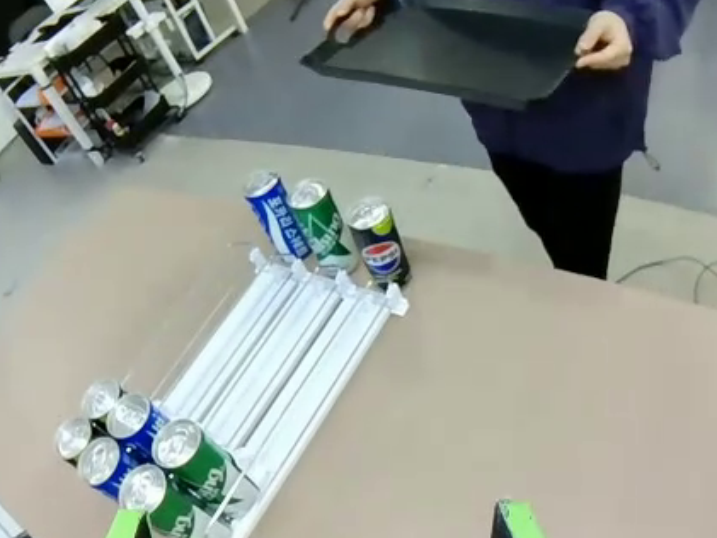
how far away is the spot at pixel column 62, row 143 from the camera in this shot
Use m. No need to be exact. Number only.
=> 3.3
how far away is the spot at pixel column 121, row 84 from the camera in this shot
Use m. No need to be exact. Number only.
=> 2.8
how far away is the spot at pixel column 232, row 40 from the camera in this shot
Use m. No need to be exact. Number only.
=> 3.6
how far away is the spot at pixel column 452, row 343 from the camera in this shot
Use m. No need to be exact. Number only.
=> 0.7
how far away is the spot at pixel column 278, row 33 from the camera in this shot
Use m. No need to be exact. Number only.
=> 3.5
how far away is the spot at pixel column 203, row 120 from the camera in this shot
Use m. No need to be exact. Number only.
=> 3.0
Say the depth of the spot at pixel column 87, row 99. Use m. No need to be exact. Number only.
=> 2.7
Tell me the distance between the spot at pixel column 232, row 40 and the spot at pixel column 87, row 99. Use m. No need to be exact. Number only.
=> 1.2
